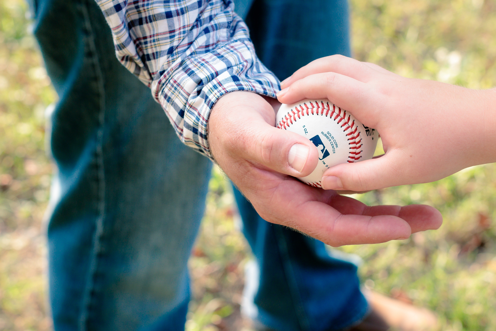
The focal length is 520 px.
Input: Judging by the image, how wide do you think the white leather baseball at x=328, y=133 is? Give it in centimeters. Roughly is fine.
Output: Probably around 7 cm.
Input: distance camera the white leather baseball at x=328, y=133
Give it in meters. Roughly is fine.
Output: About 0.36 m from the camera.
